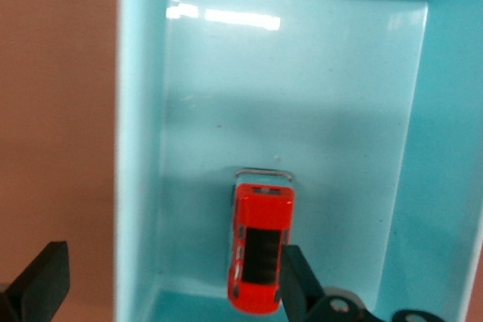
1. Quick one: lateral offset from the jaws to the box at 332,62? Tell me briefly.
12.7 cm right or so.
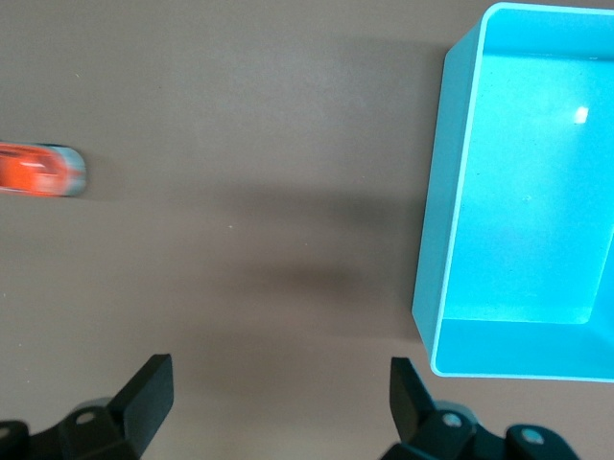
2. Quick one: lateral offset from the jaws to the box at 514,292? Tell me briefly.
25.8 cm right or so.
